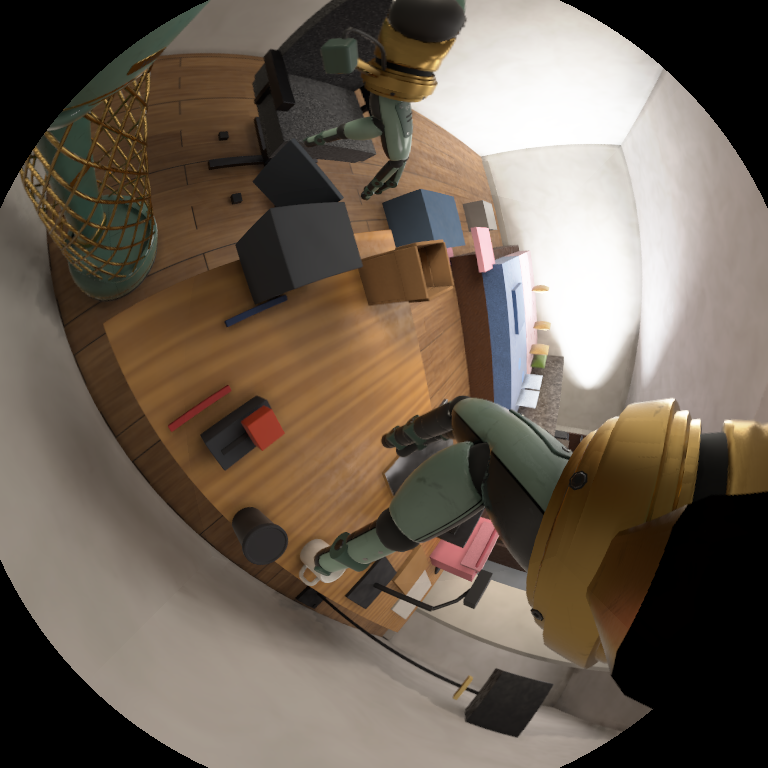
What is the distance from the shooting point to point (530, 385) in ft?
11.07

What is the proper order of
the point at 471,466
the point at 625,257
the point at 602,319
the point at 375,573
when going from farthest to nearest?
the point at 602,319 > the point at 625,257 > the point at 375,573 > the point at 471,466

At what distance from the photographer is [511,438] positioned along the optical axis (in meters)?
0.07

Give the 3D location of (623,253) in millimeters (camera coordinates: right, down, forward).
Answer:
(4496, -2450, 2792)

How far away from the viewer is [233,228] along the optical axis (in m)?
0.91

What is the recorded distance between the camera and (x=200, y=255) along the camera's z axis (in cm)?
82.7

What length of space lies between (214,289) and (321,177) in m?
0.25

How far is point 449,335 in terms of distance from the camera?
2665mm

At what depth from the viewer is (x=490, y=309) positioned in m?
2.56

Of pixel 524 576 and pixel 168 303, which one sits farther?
pixel 524 576

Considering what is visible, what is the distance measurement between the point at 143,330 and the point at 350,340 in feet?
1.44

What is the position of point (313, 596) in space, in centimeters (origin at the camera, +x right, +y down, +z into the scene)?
(-56.7, 170.8, 148.9)

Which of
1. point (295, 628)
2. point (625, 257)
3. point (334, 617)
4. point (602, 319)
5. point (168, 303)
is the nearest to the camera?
point (168, 303)

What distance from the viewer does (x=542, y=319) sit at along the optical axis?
183.22 inches

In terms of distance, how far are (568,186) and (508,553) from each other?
601.8 centimetres

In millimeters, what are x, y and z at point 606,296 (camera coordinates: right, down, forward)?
(4402, -1731, 3459)

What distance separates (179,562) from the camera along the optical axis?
0.50 meters

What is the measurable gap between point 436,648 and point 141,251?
16.338 feet

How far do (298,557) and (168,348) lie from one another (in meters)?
0.56

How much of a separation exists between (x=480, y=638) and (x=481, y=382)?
110.53 inches

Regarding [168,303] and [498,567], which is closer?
[168,303]

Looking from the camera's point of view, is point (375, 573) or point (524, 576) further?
point (524, 576)

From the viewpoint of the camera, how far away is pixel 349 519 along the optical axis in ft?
2.14
